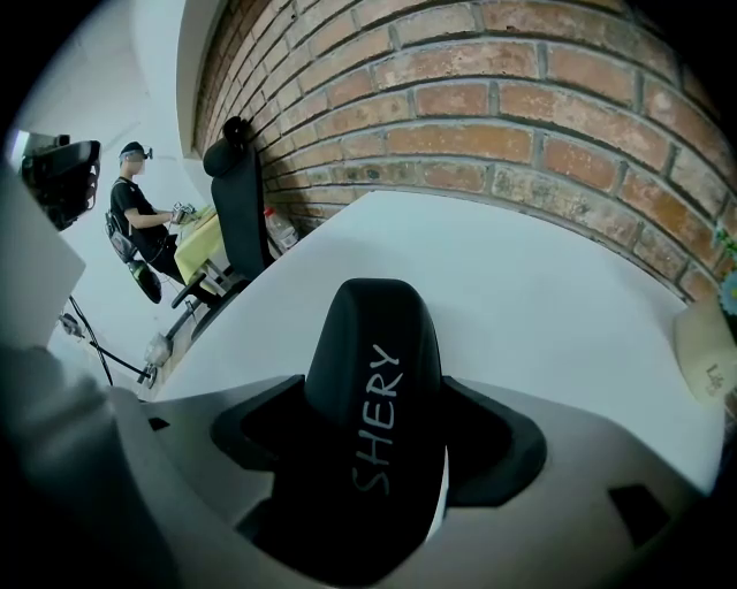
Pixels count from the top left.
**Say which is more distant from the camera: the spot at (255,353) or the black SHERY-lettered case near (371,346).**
That's the spot at (255,353).

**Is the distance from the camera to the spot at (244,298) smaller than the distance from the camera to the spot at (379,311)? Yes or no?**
no

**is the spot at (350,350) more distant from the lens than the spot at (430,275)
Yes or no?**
no

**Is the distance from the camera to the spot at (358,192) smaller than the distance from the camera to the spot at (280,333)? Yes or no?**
no

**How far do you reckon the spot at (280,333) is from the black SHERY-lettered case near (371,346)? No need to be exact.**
Close to 13 cm.

